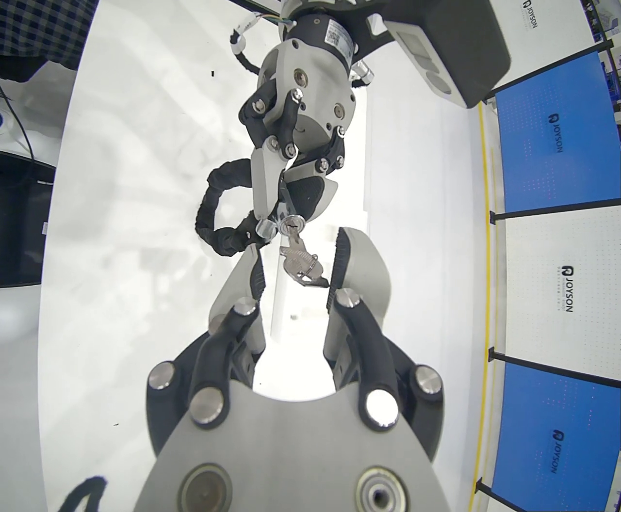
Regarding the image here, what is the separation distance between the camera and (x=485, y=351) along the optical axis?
2.239m

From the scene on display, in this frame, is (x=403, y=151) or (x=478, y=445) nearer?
(x=403, y=151)

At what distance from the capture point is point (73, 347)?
312 millimetres

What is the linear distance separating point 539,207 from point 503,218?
0.345 m

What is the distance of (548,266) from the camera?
2.097m

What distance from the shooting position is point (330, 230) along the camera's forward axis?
52.2cm

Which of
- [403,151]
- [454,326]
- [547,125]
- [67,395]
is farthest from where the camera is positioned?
[547,125]

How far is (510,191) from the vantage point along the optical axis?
2407mm

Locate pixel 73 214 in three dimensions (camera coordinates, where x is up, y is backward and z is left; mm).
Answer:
(45, -319, 335)

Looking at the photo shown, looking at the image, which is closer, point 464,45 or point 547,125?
point 464,45

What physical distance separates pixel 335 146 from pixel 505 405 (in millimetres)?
3322

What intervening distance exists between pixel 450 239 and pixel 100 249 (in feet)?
7.414

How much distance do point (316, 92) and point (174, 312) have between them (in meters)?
0.386

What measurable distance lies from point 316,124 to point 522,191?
319.8cm

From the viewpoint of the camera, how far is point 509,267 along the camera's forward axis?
2385 mm

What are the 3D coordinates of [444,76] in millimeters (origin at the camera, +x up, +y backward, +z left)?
(89, -115, -74)

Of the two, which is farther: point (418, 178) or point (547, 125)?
point (547, 125)

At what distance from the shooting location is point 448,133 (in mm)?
2018

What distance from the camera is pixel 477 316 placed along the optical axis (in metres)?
2.170

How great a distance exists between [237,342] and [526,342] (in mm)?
3225

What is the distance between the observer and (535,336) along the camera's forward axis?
2095 millimetres

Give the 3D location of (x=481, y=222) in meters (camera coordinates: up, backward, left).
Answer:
(0.232, -2.305, -1.840)

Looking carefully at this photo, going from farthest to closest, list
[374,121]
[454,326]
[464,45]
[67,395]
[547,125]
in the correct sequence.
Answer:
1. [547,125]
2. [454,326]
3. [374,121]
4. [67,395]
5. [464,45]
